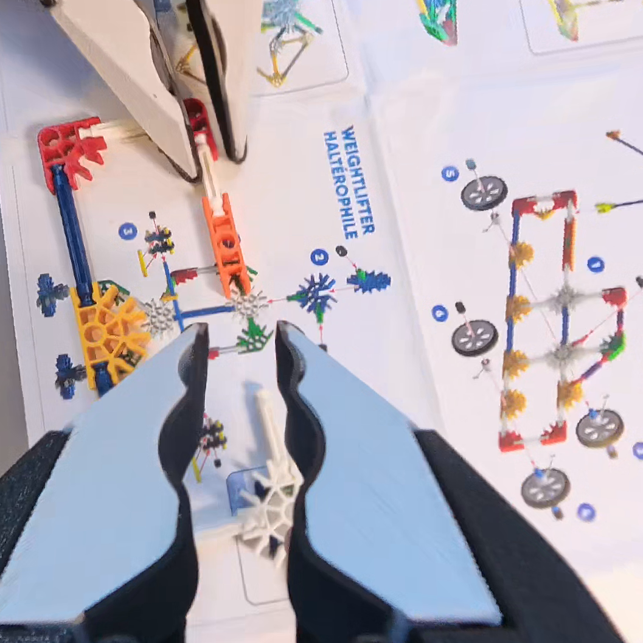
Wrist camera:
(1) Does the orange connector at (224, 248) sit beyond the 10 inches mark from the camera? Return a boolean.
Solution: false
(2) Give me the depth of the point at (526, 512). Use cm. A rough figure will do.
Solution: 18 centimeters
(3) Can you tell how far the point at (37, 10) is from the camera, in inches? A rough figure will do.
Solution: 8 inches
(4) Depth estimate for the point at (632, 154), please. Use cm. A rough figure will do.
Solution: 22 centimeters
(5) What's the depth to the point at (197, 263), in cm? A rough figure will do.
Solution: 18 centimeters
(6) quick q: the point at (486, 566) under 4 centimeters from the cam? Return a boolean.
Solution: false
